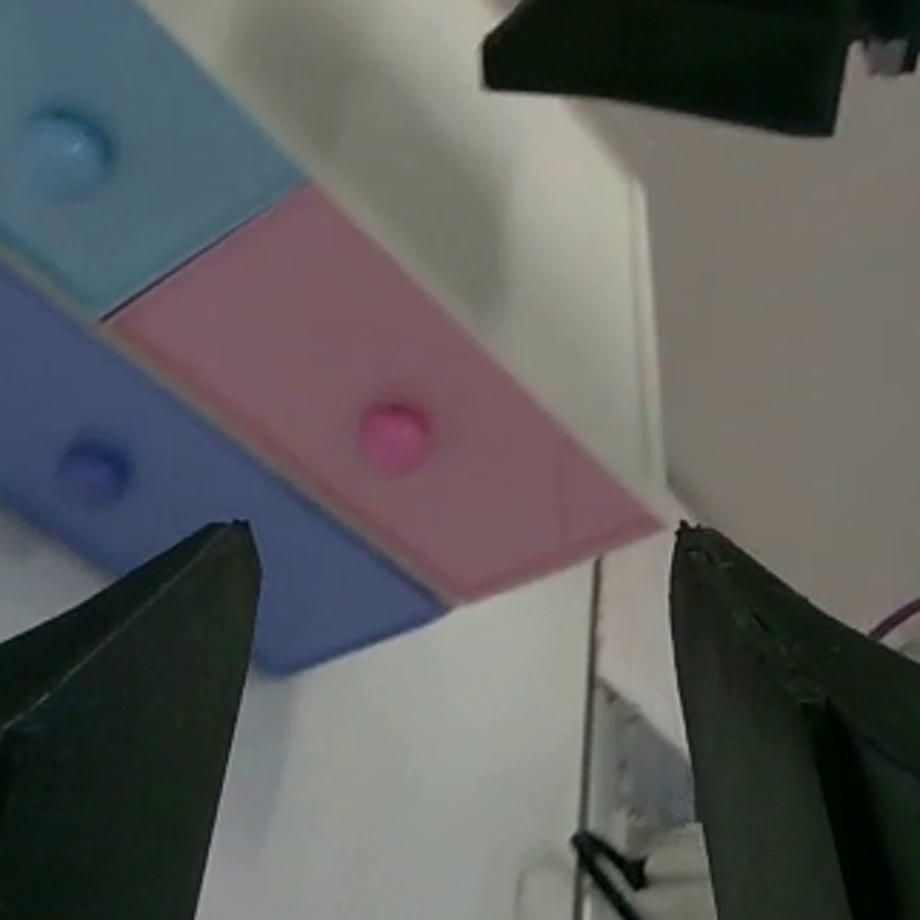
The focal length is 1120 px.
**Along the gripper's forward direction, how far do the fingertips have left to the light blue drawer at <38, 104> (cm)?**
Roughly 12.1 centimeters ahead of the tips.

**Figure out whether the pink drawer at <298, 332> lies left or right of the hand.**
Left!

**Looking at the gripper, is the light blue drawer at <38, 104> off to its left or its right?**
For the light blue drawer at <38, 104>, it's left.

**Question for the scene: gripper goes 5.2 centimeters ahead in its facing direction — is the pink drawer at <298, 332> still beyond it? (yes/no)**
Yes

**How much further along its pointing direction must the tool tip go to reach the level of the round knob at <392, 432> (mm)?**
It's 111 millimeters.

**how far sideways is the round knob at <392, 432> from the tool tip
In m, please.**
Around 0.022 meters left.

